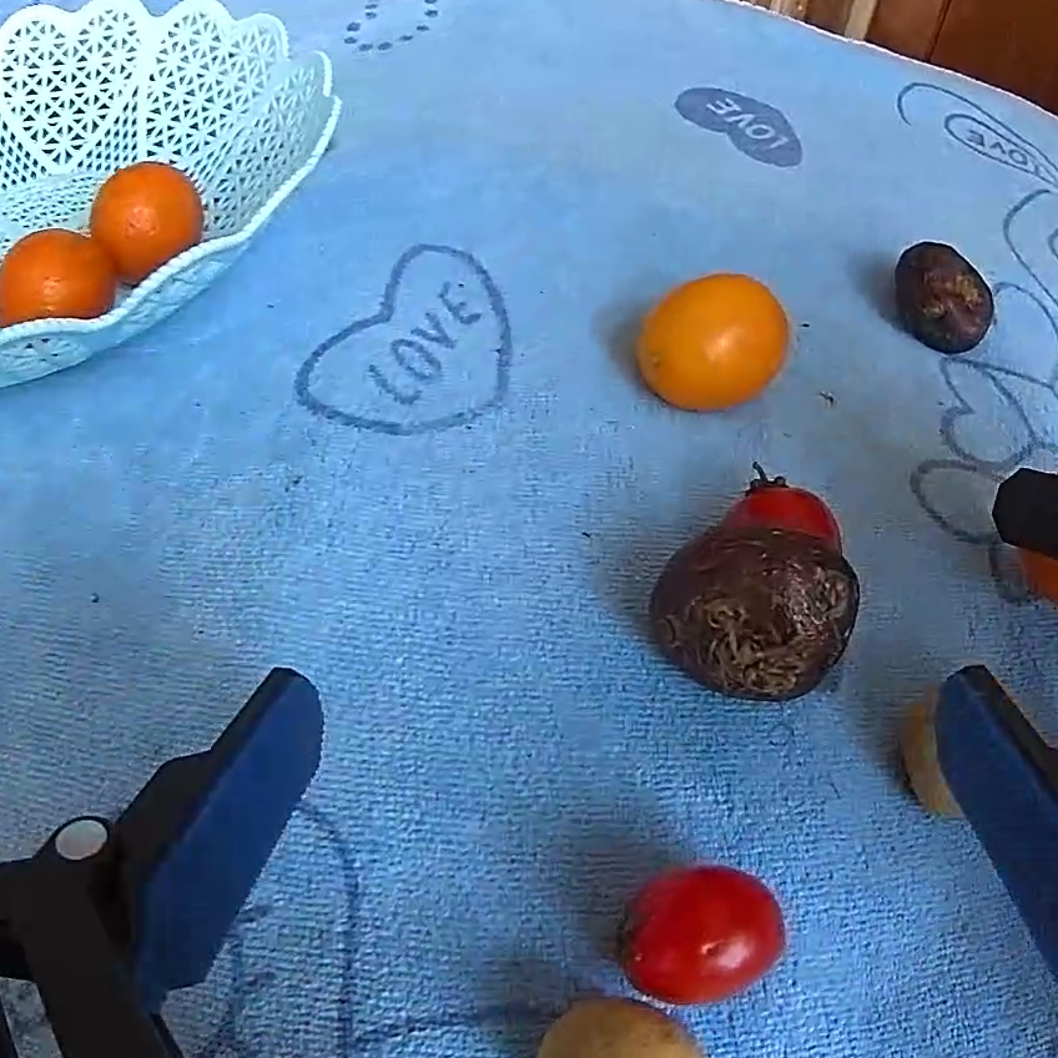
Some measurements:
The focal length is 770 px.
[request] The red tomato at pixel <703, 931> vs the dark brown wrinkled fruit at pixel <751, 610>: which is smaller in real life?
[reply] red tomato
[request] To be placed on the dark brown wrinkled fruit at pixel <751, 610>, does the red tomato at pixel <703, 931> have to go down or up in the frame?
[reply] up
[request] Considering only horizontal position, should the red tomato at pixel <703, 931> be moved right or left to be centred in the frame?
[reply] left
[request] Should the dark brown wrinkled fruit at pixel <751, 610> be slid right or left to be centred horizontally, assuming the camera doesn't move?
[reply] left
